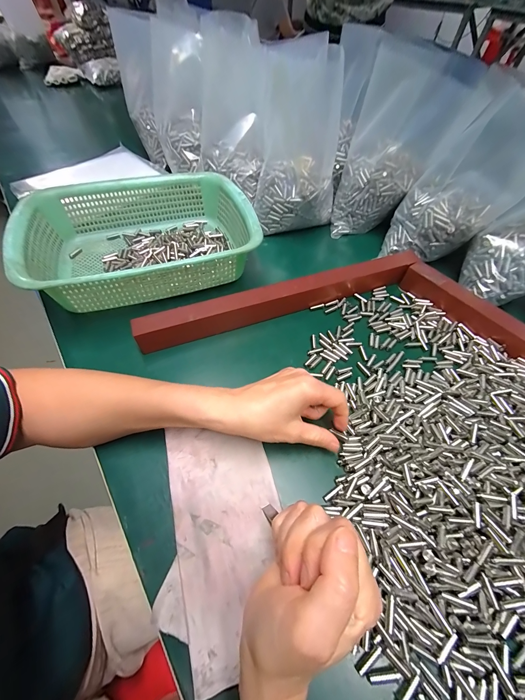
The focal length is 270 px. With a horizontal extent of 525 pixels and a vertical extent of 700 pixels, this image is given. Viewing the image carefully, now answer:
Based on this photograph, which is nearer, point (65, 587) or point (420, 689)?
point (420, 689)

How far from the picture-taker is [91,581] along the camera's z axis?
0.330m

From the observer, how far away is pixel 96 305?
0.340 meters

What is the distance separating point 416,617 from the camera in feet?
0.642

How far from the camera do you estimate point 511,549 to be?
0.209 metres

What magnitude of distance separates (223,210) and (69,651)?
1.942 ft

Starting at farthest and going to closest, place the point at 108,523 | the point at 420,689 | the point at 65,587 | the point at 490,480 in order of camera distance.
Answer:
1. the point at 108,523
2. the point at 65,587
3. the point at 490,480
4. the point at 420,689

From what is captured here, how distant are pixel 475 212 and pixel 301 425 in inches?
15.22

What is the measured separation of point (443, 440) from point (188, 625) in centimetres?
26.0

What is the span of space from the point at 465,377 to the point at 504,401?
1.66 inches

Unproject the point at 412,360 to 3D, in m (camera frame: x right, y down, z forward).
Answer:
(0.182, 0.013, 0.329)

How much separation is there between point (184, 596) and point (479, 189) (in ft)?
1.932

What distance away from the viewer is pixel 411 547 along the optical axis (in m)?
0.215

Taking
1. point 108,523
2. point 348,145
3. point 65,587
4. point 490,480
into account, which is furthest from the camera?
point 348,145

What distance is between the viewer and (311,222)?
18.44 inches

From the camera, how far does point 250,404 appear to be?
0.232 m

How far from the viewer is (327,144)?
39.6cm

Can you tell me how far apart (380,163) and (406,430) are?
40.7 cm

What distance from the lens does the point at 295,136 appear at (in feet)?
1.416

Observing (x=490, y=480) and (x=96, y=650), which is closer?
(x=490, y=480)

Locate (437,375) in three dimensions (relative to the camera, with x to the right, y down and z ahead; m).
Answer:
(0.204, 0.029, 0.317)

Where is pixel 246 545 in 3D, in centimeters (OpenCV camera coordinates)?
(-1.3, 16.0, 22.1)

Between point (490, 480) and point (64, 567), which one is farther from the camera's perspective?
point (64, 567)
